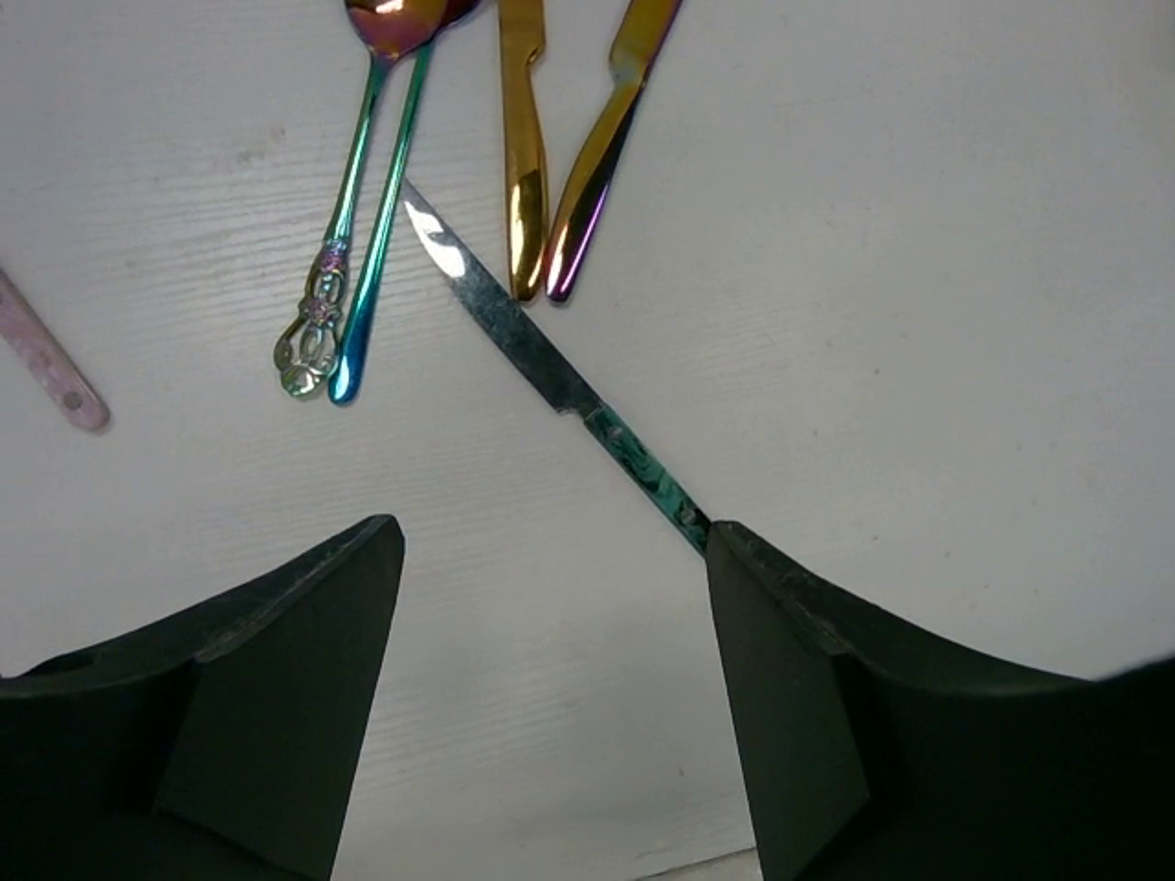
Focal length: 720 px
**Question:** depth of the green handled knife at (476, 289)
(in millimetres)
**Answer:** 287 mm.

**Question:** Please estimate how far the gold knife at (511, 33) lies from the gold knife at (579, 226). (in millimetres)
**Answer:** 82 mm.

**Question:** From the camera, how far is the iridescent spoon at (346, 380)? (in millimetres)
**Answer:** 281 mm.

